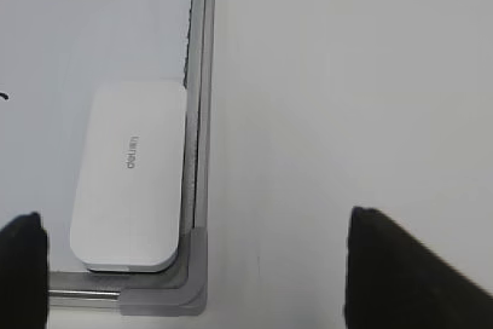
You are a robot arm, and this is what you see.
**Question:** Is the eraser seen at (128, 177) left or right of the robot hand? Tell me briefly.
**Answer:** Going by the photo, left.

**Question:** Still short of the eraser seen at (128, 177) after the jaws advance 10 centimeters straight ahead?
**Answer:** yep

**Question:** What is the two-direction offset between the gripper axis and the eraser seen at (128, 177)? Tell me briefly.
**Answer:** Shift 3.8 centimeters left and 11.0 centimeters down.

